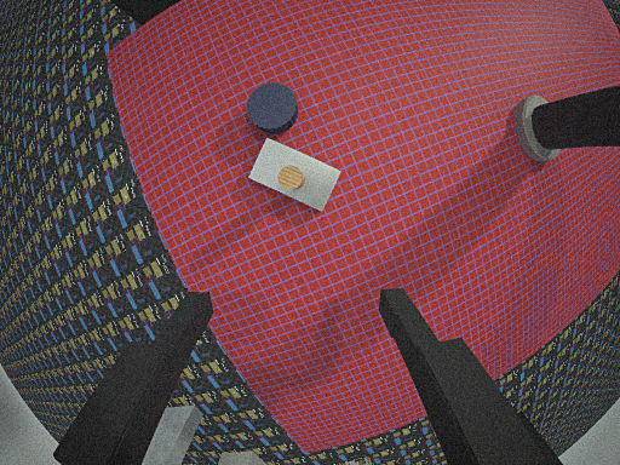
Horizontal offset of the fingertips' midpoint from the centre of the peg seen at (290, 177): 7.4 cm
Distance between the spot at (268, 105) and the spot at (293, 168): 8.5 cm
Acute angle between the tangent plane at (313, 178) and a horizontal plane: 0 degrees
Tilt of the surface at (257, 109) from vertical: 90 degrees
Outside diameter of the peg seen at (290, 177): 1.8 cm
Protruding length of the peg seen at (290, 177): 5.6 cm
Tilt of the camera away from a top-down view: 10 degrees
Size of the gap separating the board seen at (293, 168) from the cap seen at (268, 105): 0.6 cm
